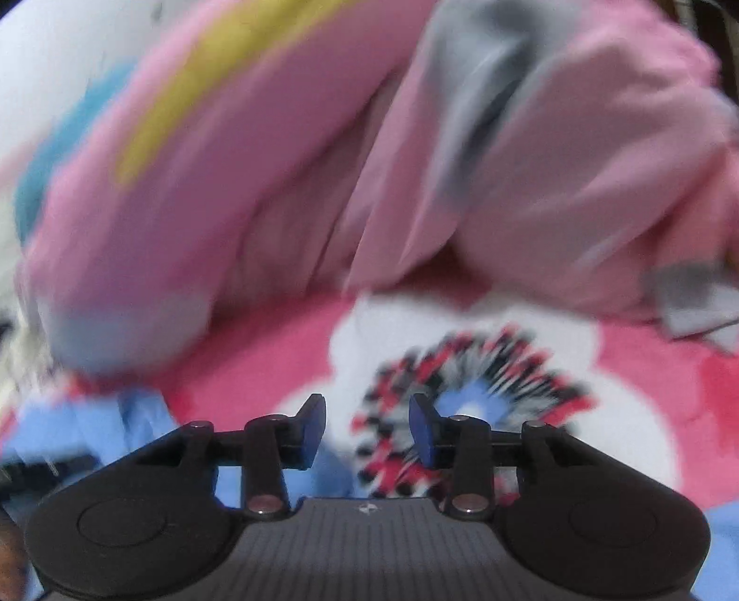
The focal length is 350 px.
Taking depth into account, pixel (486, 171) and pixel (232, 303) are 0.240m apart.
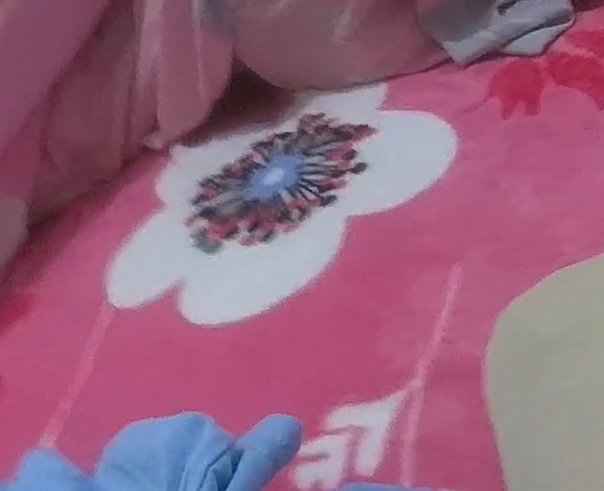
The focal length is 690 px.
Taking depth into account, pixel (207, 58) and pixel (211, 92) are 0.032m apart.
